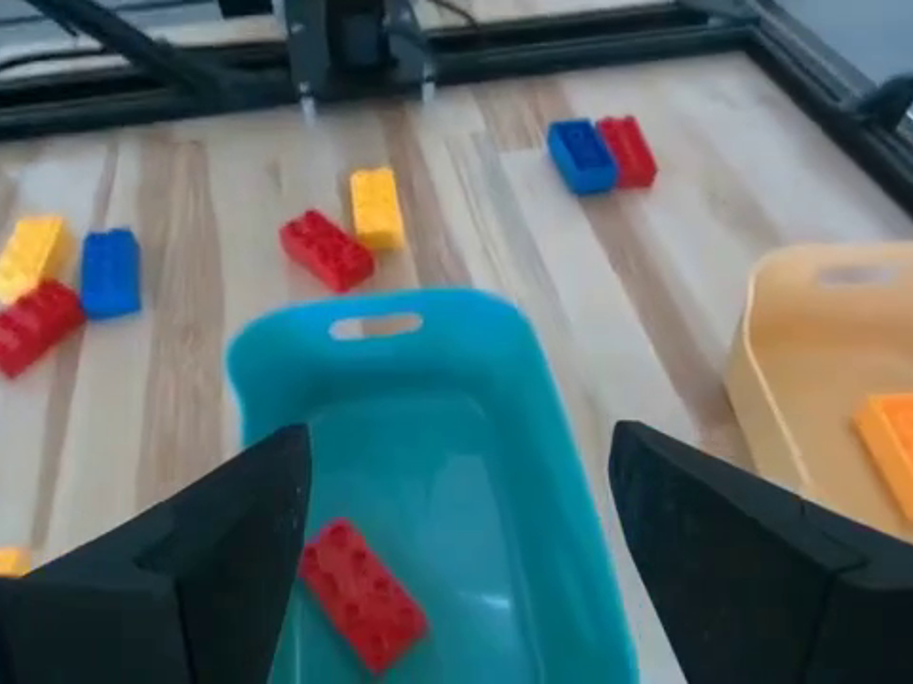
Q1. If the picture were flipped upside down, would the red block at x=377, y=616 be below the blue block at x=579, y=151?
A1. No

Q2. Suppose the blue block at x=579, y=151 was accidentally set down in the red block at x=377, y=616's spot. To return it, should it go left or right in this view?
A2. Right

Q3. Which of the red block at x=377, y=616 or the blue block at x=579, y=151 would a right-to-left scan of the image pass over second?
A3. The red block

